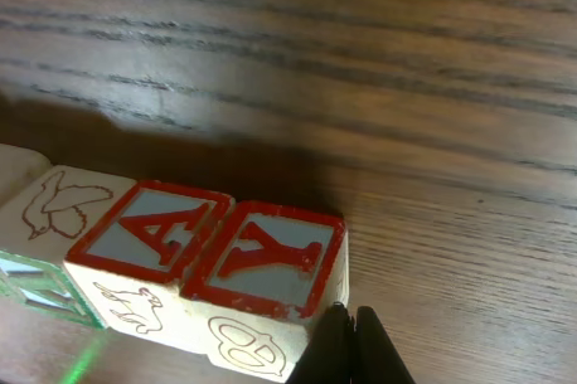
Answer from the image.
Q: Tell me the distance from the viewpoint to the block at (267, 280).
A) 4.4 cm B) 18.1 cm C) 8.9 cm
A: C
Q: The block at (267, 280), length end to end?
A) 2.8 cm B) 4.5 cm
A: B
